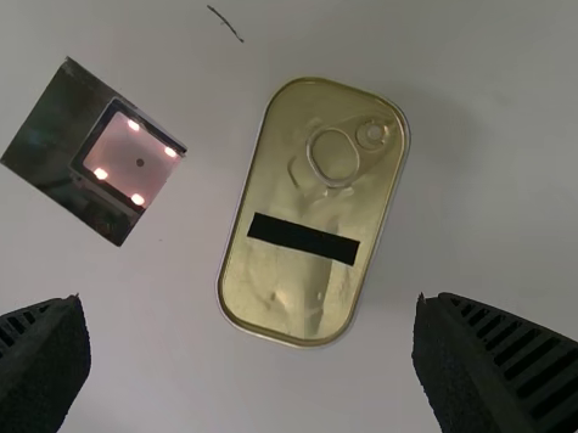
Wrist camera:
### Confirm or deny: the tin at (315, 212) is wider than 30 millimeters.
yes

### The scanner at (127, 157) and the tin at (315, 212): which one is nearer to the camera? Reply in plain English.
The tin, I think.

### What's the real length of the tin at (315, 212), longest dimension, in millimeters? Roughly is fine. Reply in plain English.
Roughly 100 millimeters.

